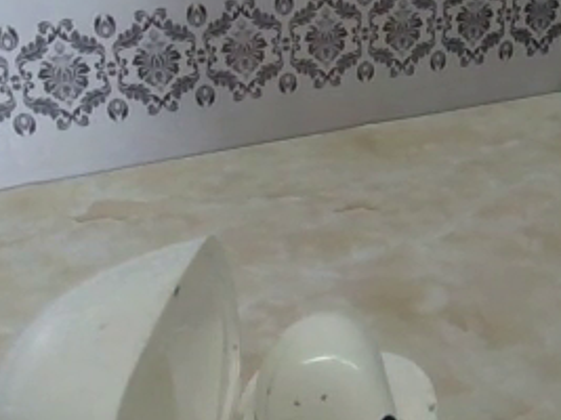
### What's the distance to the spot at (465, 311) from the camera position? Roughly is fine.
16 in

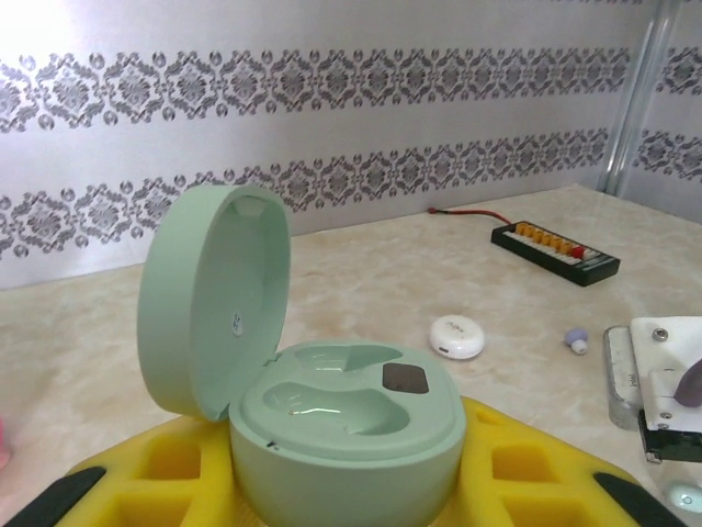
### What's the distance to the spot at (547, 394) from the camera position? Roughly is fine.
13 in

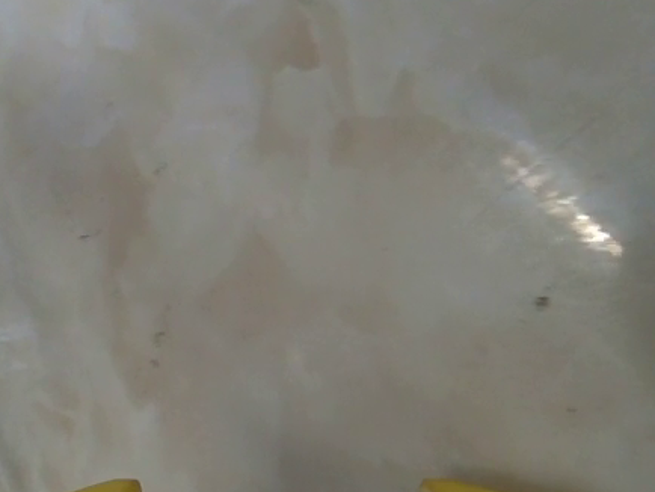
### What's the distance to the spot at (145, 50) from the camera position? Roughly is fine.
5 in

